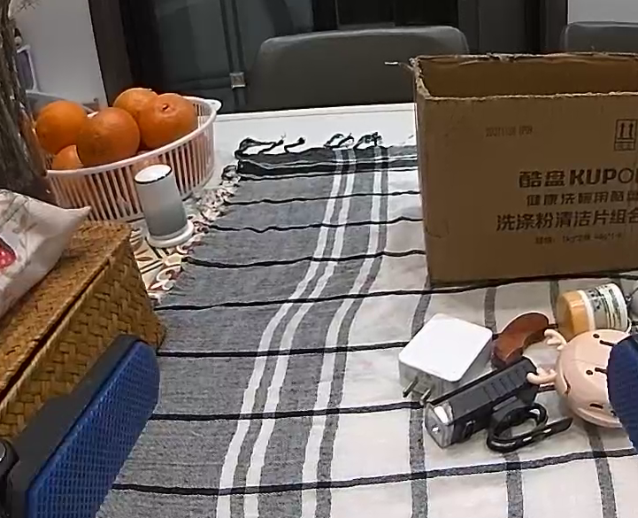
What's the depth of point 624,323 in this frame? A rough figure will do. Write numbers in words.
Thirty-two centimetres.
For this image, determine the depth of point 268,381. A rough figure will do. Write numbers in words.
Thirty-six centimetres.
How far is point 624,323 from point 118,397? A rough figure will do. Write numbers in words.
Thirty-two centimetres.
Which is at less depth: point 311,42 or point 164,453?
Point 164,453.
